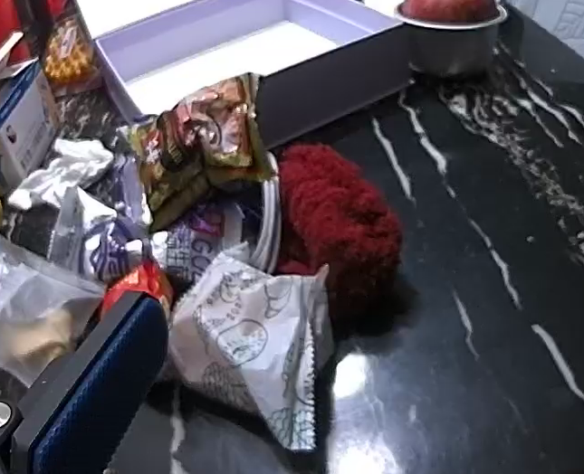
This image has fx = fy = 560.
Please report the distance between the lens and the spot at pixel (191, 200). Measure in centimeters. roughly 30.1 centimeters
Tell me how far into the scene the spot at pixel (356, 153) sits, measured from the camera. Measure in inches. roughly 15.4 inches
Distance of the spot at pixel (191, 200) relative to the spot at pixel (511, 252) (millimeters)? roughly 178 millimeters
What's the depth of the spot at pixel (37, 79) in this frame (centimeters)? roughly 46.9 centimeters
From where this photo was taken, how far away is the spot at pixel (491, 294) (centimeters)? roughly 27.7 centimeters
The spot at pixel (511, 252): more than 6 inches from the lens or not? yes
